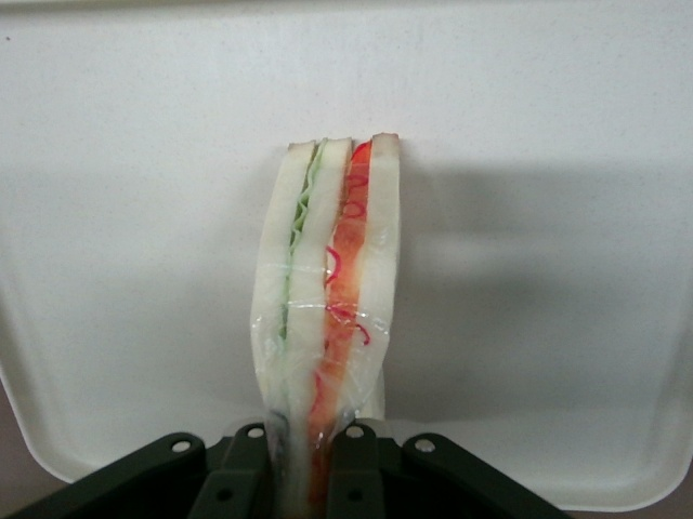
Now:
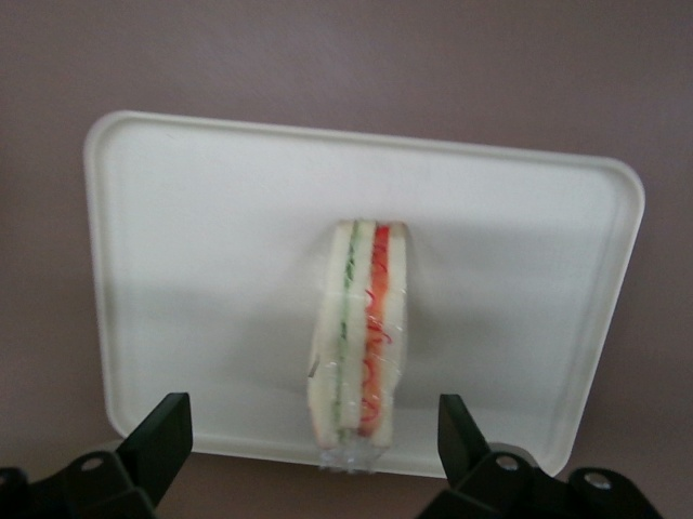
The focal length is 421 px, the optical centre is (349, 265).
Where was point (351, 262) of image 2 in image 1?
[304, 204]
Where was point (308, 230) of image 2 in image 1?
[242, 166]
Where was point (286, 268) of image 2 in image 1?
[222, 229]
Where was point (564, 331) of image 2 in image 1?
[672, 281]
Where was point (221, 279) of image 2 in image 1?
[134, 256]
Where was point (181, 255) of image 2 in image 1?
[71, 227]
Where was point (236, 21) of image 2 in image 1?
out of view
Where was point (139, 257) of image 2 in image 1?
[15, 237]
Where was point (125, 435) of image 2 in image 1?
[59, 474]
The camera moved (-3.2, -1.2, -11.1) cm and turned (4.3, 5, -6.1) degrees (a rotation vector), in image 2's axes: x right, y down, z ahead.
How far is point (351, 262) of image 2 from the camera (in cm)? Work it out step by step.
In image 1: (304, 204)
Lens distortion: small
Corrected for the turn = (304, 204) rotated by (-4.3, -5, 6.1) degrees = (272, 229)
Parallax in x = 272 - 351 = -79 px
Pixels from centre = 272 - 349 = -77 px
Depth = (focal length × move right - pixels from centre × move ahead) / parallax = (421 × (-3.2) - (-77) × (-11.1)) / (-79) = (-1347.2 - 854.7) / (-79) = -2201.9 / (-79) = 27.9 cm
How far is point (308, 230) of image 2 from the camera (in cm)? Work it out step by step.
In image 1: (242, 166)
Lens distortion: small
Corrected for the turn = (242, 166) rotated by (-4.3, -5, 6.1) degrees = (214, 184)
Parallax in x = 214 - 308 = -94 px
Pixels from centre = 214 - 349 = -135 px
Depth = (focal length × move right - pixels from centre × move ahead) / parallax = (421 × (-3.2) - (-135) × (-11.1)) / (-94) = (-1347.2 - 1498.5) / (-94) = -2845.7 / (-94) = 30.3 cm
